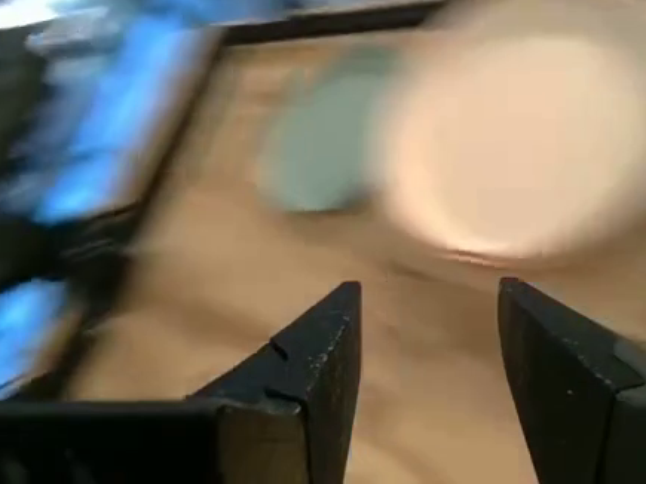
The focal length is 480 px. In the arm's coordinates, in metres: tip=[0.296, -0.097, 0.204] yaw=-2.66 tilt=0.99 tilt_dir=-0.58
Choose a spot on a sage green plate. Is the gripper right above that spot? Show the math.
Sage green plate: at (318, 140)
Going straight down, the gripper lands at: (640, 394)
Gap right in the picture ≈ -0.245 m
Gap up in the picture ≈ 0.260 m
Picture right, in the arm's axes = (cos(yaw), sin(yaw)) = (cos(-2.66), sin(-2.66)) = (-0.886, -0.463)
Picture up, in the arm's axes = (-sin(yaw), cos(yaw)) = (0.463, -0.886)
Move = gap right * picture right + gap up * picture up = -0.245 * (-0.886, -0.463) + 0.260 * (0.463, -0.886) = (0.337, -0.117) m
Goal = tip + move = (0.296, -0.097) + (0.337, -0.117) = (0.633, -0.214) m
Length of the move = sqrt(0.337^2 + (-0.117)^2) = 0.357 m
Lined up (within 0.02 m)? 0.357 >= 0.02, so no
